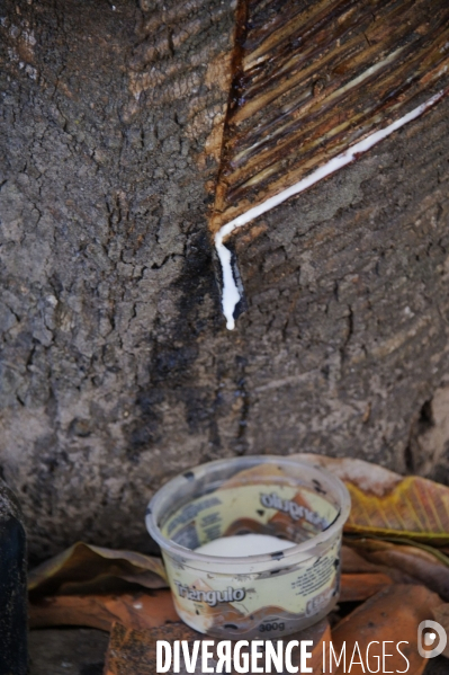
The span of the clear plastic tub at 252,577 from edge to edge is 10.2 cm.
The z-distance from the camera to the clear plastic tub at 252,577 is 59.5 cm.
